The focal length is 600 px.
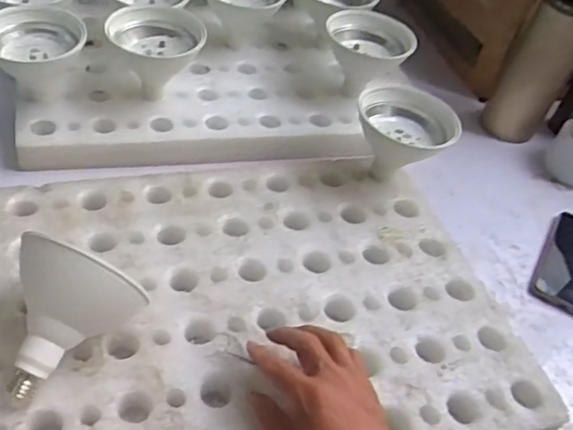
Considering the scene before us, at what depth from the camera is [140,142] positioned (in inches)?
28.65

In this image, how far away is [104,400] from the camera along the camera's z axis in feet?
1.567

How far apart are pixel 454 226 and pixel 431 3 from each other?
1.715 ft

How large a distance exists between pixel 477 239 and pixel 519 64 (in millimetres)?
301

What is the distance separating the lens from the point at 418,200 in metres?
0.753

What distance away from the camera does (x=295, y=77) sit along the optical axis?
909mm

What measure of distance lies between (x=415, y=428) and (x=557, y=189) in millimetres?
515

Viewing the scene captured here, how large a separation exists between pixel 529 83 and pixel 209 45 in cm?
47.7

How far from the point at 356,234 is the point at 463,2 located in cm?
57.1

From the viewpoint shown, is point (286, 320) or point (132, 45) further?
point (132, 45)

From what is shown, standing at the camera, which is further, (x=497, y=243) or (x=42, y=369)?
(x=497, y=243)

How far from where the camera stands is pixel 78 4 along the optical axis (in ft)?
3.136

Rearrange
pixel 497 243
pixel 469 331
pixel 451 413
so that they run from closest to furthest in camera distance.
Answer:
pixel 451 413
pixel 469 331
pixel 497 243

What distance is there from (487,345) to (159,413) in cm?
33.6

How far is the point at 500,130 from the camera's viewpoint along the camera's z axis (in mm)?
1008

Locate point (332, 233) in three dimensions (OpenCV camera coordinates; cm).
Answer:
(5.0, 2.1, 68.0)

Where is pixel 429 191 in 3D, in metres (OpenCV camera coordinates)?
(0.202, -0.032, 0.887)

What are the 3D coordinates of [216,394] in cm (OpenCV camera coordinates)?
(-6.4, 16.4, 53.9)

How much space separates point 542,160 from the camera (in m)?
0.997

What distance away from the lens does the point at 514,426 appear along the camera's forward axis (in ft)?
1.800

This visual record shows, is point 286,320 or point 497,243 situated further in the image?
point 497,243

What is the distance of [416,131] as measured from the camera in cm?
75.7

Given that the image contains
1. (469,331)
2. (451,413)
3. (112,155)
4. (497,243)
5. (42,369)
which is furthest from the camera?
(497,243)
